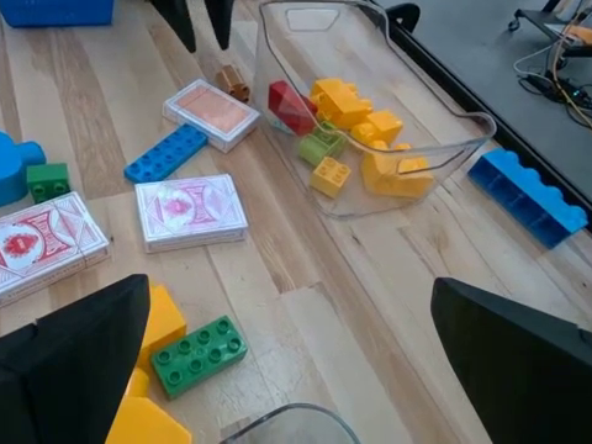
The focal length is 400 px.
1. Measured side to side, is the blue block at 553,220 larger than 11 centimetres? Answer yes or no.
No.
